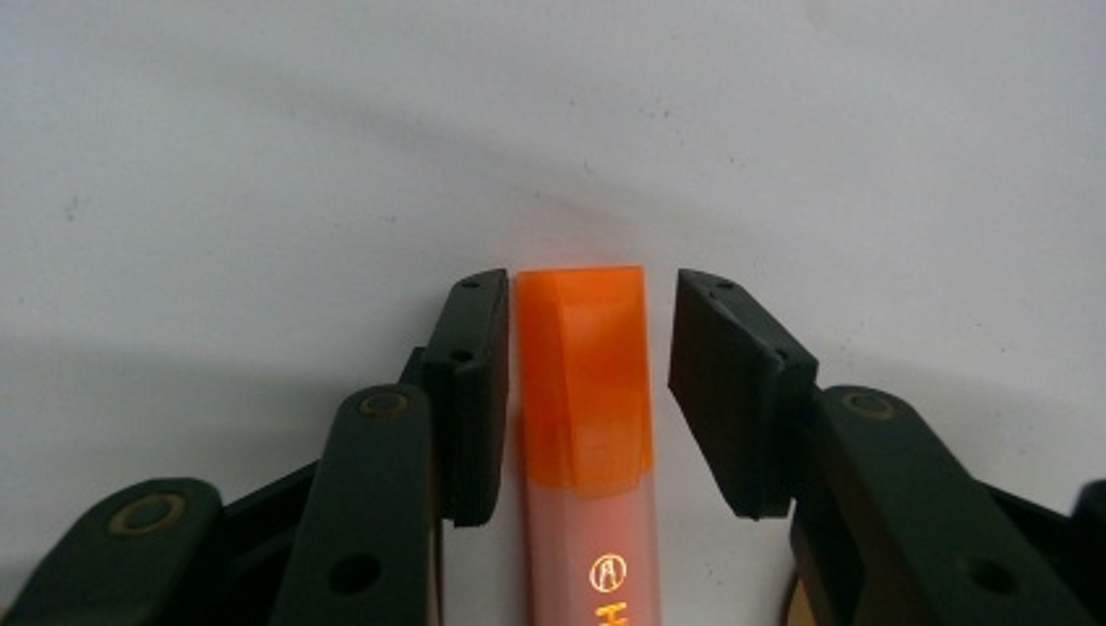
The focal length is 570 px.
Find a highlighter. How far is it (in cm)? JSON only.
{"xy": [577, 306], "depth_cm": 10.1}
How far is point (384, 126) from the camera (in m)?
0.101
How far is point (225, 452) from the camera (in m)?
0.094
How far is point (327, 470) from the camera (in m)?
0.061
